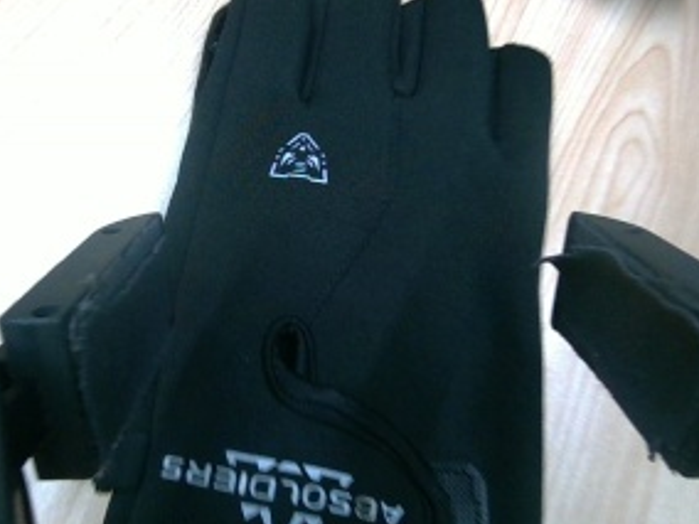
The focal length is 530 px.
Query: how far point (555, 134) from the glove at (358, 205)
Result: 9.2 cm
Query: Tell me how far into the scene the glove at (358, 205) sits, measured from the camera.
Result: About 15.2 cm.
Query: depth from camera for point (456, 375)
Result: It's about 13.8 cm away.
Query: Point (547, 55) — depth?
Result: It's roughly 21.4 cm from the lens.
Query: Need to know the nearer one: point (648, 38) or point (289, 65).
Result: Point (289, 65), it seems.
